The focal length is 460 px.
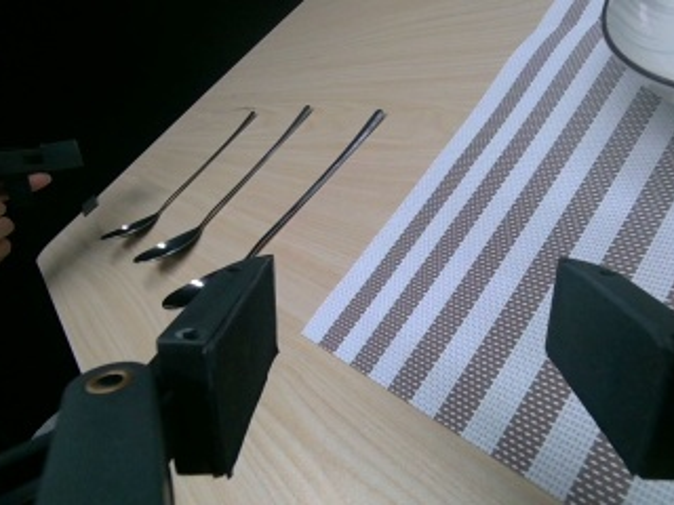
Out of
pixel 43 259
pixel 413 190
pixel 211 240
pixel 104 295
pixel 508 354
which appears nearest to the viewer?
pixel 508 354

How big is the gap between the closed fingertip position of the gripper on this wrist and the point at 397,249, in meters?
0.101

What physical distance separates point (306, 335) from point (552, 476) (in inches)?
4.64

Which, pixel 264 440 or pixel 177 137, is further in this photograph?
pixel 177 137

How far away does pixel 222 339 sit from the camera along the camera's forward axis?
7.1cm

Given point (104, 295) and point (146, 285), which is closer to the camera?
point (146, 285)

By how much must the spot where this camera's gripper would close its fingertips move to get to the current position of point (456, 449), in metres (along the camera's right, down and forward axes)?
(0.020, 0.054, 0.027)

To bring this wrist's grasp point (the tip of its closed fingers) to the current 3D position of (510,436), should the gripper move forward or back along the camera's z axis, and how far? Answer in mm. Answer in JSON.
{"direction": "forward", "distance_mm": 20}

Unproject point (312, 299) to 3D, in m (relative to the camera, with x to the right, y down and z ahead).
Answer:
(-0.011, 0.023, 0.224)

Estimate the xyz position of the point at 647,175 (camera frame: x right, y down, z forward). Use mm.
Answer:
(114, -28, 159)

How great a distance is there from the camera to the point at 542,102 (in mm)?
220

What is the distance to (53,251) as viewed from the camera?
54.6cm

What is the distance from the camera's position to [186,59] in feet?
3.688

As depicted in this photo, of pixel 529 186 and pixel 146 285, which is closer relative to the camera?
pixel 529 186

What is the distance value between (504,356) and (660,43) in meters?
0.149

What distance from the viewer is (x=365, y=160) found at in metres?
0.281

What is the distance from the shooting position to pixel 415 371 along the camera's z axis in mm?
164

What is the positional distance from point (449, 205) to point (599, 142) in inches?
2.66

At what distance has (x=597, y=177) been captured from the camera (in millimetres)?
172

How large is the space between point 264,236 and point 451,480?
19.0 cm

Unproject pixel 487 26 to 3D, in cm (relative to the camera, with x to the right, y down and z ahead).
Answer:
(10.3, -15.5, 30.5)

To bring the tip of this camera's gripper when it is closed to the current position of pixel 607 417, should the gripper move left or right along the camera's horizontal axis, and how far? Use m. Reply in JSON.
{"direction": "right", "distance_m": 0.030}

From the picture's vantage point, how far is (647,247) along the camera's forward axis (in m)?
0.143

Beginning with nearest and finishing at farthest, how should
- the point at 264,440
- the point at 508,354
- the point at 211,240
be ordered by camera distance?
1. the point at 508,354
2. the point at 264,440
3. the point at 211,240

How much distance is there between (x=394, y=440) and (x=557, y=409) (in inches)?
2.09

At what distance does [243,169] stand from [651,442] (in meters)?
0.355

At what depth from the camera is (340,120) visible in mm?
339
